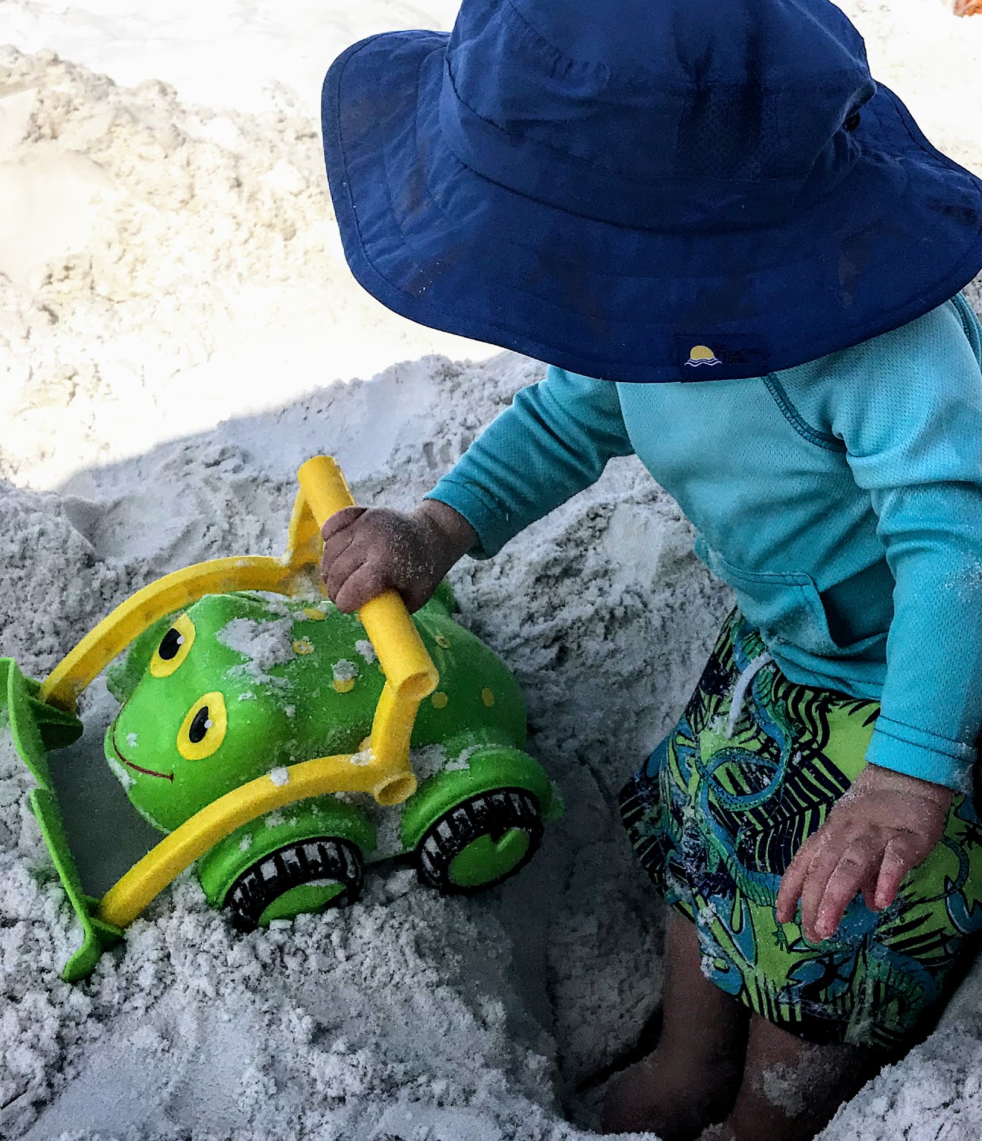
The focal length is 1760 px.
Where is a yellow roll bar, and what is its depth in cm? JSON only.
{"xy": [309, 774], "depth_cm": 97.9}
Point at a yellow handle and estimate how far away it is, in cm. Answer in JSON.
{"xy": [381, 608], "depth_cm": 98.3}
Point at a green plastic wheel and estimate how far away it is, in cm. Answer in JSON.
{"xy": [297, 882], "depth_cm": 100.1}
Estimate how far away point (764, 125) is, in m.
0.76
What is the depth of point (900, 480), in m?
0.86
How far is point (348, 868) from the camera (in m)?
1.02
